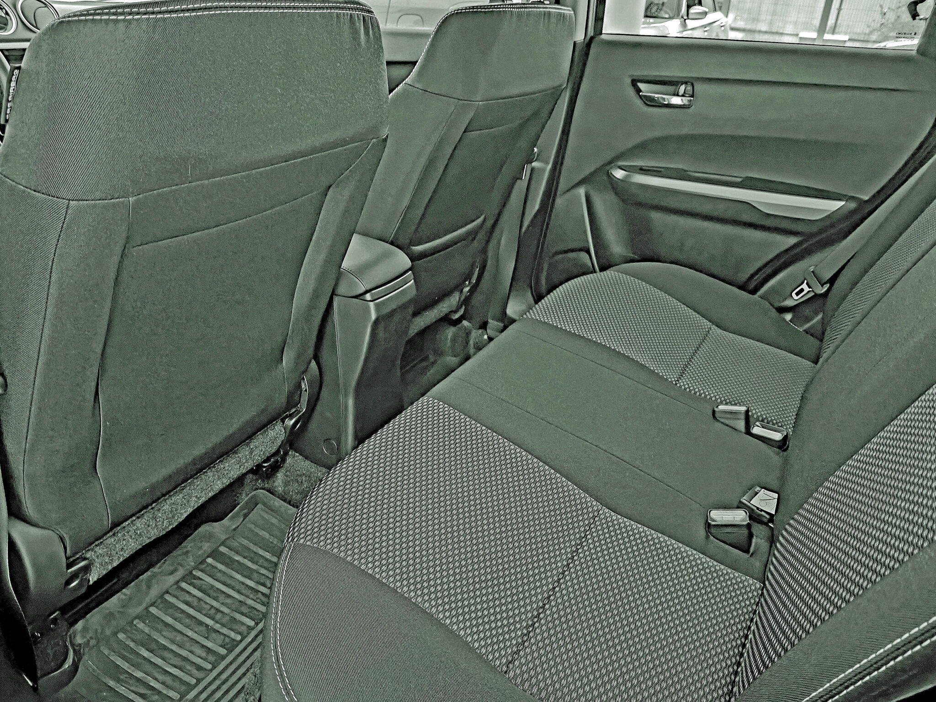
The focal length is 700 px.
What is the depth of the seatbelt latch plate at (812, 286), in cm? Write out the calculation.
Edge pixels: (814, 266), (795, 301)
Physical size ≈ 8.4 cm
Apparent size = √((814 - 795)² + (301 - 266)²) = 40 px
Depth = focal length · physical size / apparent size = 700 · 8.4 / 40 = 147.0 cm
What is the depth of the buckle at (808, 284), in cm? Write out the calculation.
Edge pixels: (814, 266), (795, 301)
Physical size ≈ 8.4 cm
Apparent size = √((814 - 795)² + (301 - 266)²) = 40 px
Depth = focal length · physical size / apparent size = 700 · 8.4 / 40 = 147.0 cm
